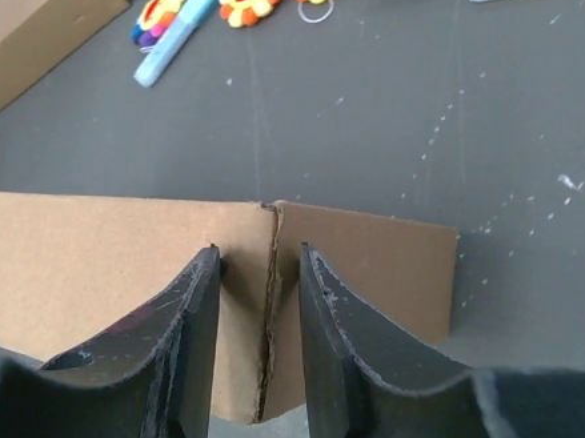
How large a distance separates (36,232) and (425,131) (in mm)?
238

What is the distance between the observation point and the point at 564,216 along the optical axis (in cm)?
28.1

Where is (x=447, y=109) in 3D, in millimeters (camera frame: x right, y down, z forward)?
(98, -70, 332)

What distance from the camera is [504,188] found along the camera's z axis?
301 mm

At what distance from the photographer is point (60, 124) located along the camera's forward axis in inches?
21.68

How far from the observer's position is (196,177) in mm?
424

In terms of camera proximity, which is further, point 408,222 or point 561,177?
point 561,177

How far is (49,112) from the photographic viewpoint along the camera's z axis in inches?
22.41

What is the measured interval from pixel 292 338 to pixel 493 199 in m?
0.196

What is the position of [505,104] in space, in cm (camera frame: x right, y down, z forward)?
(12.8, -6.9, 31.4)

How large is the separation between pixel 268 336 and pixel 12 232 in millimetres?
125

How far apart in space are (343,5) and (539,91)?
168mm

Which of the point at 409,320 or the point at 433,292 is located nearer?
the point at 409,320

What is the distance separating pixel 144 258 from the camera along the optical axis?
164mm

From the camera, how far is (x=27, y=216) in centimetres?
20.0

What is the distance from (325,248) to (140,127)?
0.361 m

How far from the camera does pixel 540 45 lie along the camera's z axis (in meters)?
0.313

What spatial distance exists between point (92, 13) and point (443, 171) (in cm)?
43.1

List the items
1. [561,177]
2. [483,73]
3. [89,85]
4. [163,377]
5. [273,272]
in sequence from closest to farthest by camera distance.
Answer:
[163,377] < [273,272] < [561,177] < [483,73] < [89,85]

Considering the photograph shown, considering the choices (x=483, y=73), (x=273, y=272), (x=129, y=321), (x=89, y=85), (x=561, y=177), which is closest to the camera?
(x=129, y=321)

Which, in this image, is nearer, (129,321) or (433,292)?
(129,321)

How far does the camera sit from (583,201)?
0.912 ft

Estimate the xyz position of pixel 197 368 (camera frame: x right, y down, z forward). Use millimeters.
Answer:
(-18, 29, 102)
